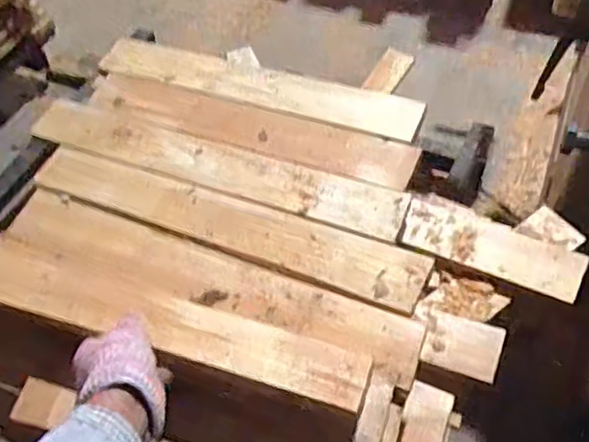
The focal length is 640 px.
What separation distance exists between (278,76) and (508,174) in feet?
3.062

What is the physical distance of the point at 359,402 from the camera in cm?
61.7

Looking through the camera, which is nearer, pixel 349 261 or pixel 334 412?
pixel 334 412

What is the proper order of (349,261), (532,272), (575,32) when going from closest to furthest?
(349,261)
(532,272)
(575,32)

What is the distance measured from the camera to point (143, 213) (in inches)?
31.34

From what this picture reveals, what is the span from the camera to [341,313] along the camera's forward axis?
691 millimetres

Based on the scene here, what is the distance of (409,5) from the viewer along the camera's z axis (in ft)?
7.203

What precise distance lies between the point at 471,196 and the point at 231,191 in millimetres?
943

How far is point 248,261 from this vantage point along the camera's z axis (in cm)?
75.0

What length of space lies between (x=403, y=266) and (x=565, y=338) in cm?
73.2

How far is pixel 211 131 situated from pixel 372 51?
4.942 feet

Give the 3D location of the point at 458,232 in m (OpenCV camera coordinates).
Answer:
(0.220, 0.015, 0.864)

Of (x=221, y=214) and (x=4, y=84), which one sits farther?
(x=4, y=84)

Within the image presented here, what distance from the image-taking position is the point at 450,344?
2.549ft

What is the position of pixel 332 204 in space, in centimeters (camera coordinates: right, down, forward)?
(4.6, -2.0, 78.0)

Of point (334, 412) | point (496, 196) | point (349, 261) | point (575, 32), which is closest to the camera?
point (334, 412)

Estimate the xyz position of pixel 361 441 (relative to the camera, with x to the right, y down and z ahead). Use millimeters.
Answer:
(64, 210, 616)

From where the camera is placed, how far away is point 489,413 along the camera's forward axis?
131.2cm

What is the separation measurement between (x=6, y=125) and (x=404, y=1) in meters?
1.367

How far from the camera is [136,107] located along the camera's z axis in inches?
36.63

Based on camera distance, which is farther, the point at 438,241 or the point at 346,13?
the point at 346,13

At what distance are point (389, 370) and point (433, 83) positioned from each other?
4.585 feet

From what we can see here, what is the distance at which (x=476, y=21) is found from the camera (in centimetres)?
219.0
